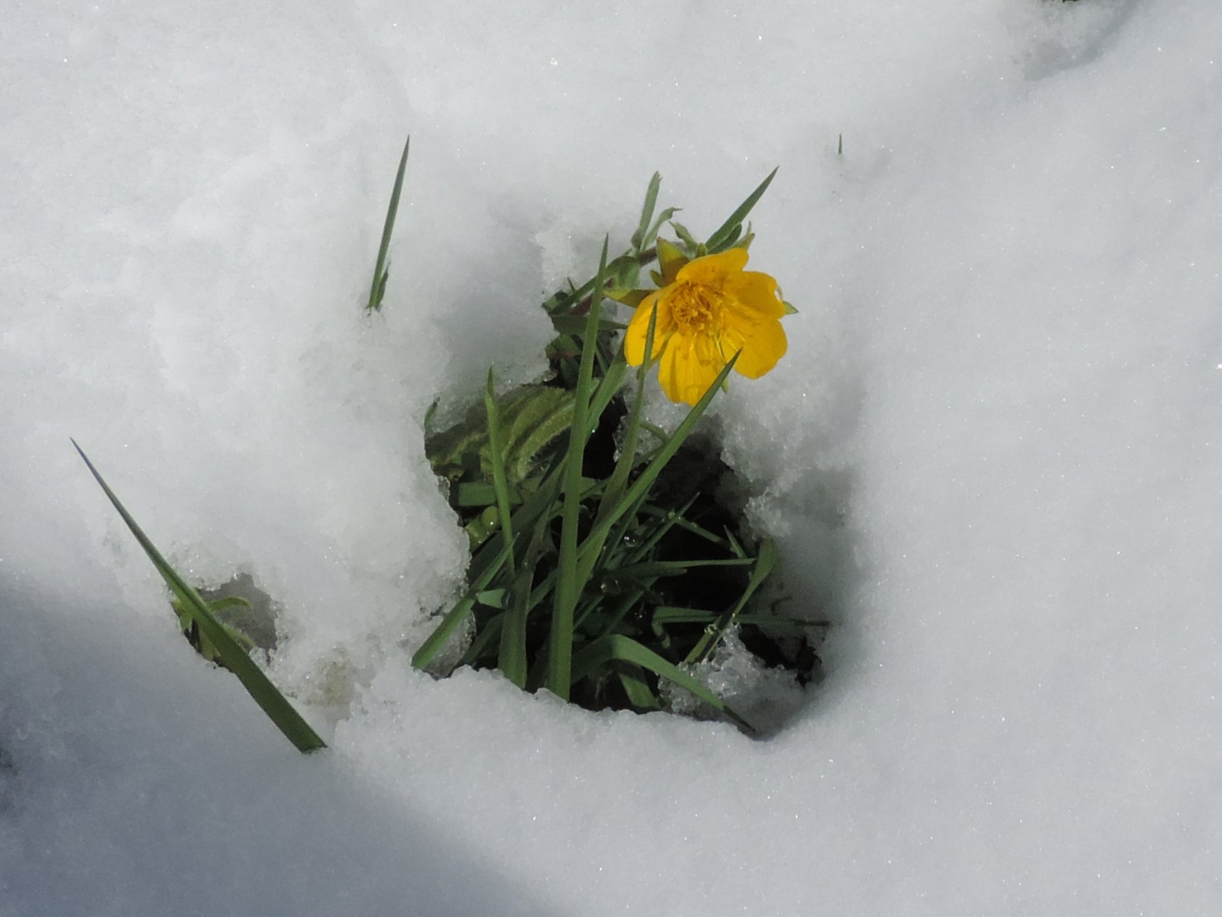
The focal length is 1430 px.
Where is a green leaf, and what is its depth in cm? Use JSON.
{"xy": [573, 498], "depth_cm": 21.6}
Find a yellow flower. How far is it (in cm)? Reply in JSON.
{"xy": [709, 323], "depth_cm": 24.1}
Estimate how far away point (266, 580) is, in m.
0.229
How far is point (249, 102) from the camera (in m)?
0.248
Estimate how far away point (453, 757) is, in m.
0.215
